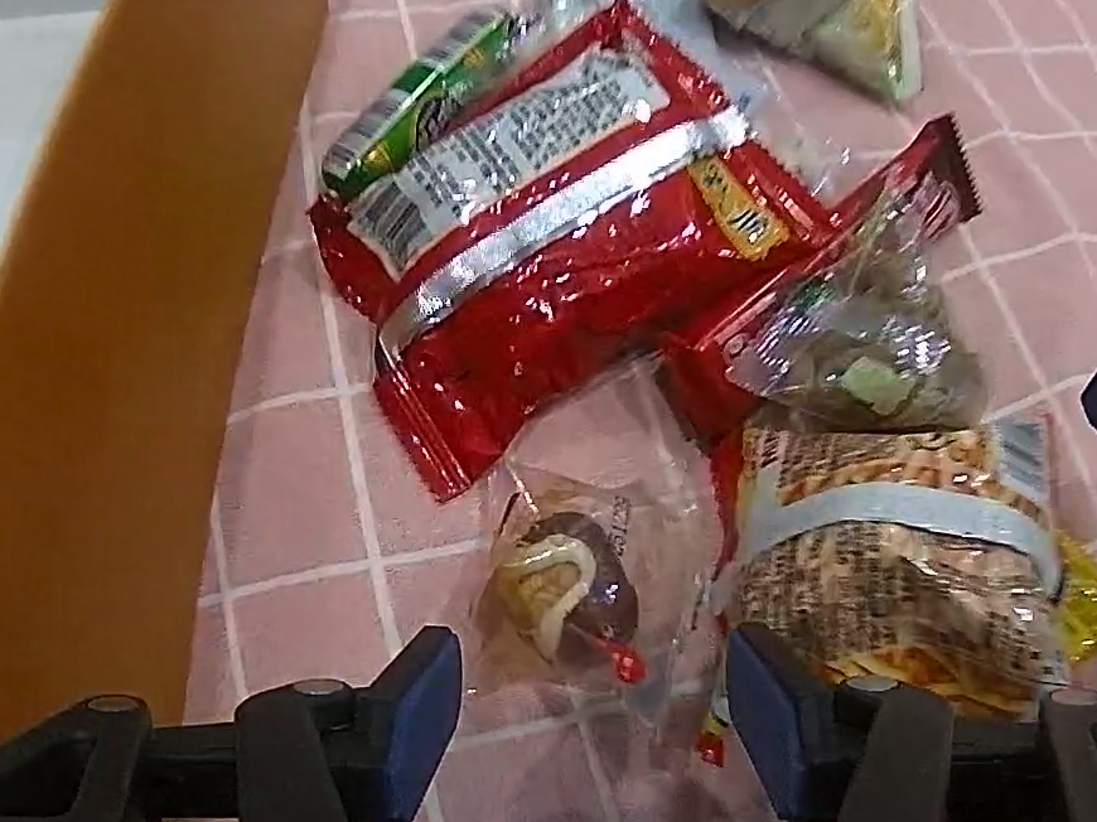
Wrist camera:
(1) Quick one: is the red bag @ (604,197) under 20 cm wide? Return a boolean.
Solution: true
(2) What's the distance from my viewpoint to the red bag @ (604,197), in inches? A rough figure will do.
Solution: Somewhere near 9 in.
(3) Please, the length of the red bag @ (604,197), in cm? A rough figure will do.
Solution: It measures roughly 11 cm.
